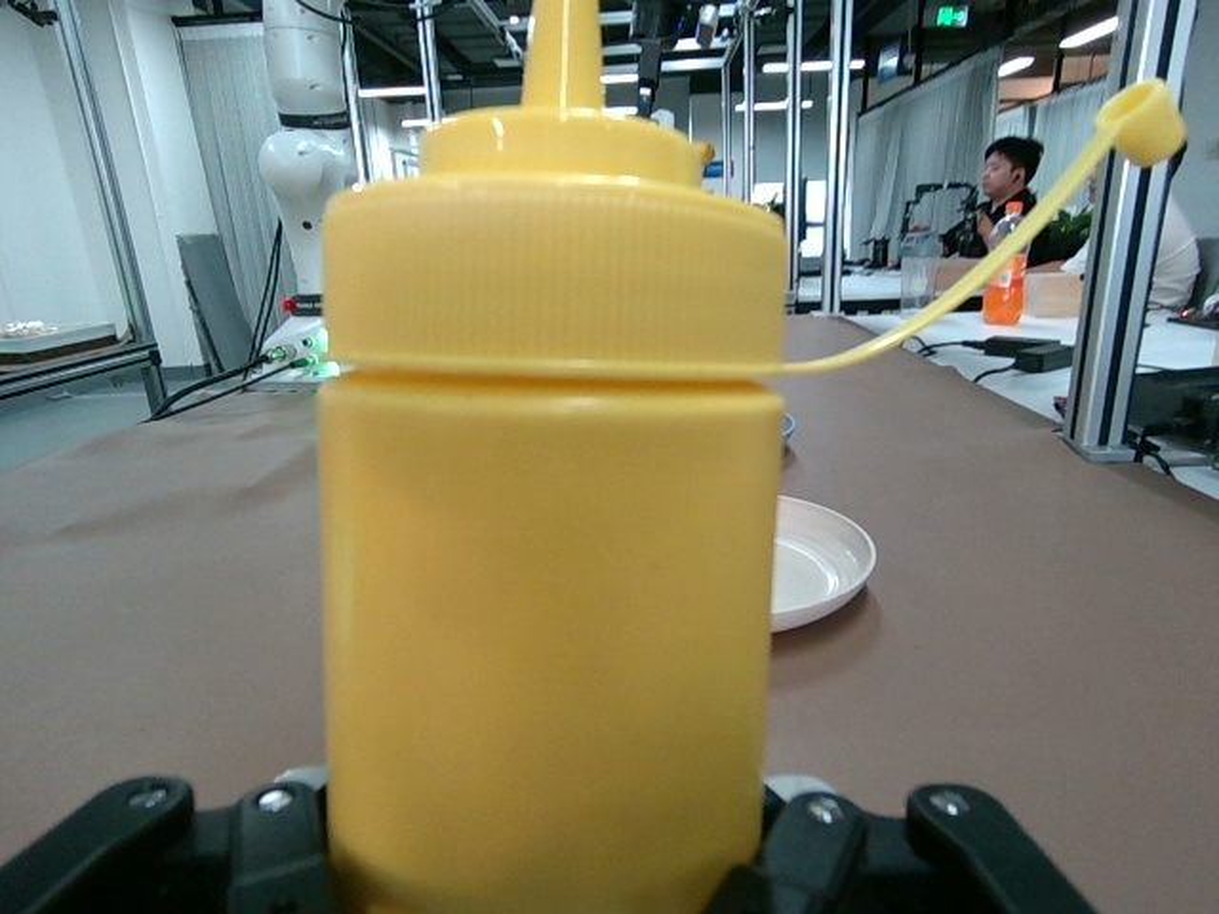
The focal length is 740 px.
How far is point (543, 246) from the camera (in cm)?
7.3
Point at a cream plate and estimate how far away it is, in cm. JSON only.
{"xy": [823, 551], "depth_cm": 50.8}
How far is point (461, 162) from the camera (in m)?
0.082
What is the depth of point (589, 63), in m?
0.090
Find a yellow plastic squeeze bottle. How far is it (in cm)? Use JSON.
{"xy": [553, 452], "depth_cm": 7.4}
